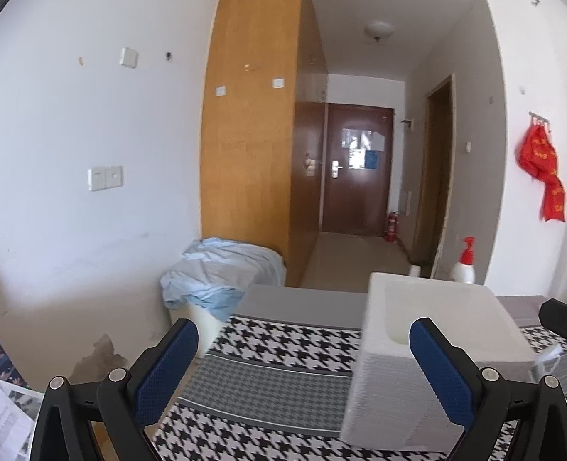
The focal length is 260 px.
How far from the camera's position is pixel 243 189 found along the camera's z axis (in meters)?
1.507

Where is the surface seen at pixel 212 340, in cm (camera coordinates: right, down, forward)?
(-37.5, 55.4, 119.0)

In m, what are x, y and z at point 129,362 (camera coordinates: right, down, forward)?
(-0.747, 0.607, 0.936)

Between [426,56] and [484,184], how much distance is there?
6.476 ft

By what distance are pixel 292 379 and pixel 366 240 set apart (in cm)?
350.8

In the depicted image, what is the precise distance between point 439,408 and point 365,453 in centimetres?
11.3

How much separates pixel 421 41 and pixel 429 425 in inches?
121.48

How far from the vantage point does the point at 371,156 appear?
359.6cm

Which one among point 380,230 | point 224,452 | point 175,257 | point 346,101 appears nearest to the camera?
point 224,452

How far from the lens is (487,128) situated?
118.7cm

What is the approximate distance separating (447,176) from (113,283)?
2571 mm

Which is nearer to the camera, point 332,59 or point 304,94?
point 304,94

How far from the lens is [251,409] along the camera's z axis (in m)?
0.278

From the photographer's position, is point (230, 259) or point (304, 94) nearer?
point (230, 259)

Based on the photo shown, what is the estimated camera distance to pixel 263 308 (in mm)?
535

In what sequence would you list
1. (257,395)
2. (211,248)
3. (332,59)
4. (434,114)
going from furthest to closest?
(332,59) > (434,114) > (211,248) > (257,395)

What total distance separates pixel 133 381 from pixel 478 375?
114 mm

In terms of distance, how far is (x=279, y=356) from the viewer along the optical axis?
1.277 ft

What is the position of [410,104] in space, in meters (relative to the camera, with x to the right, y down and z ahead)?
(1.750, -1.825, 2.980)

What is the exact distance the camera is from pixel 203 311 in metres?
1.145

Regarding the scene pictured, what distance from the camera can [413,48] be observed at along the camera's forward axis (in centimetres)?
206.6

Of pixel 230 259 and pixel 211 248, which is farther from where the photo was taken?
pixel 211 248

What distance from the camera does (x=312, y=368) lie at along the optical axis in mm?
359
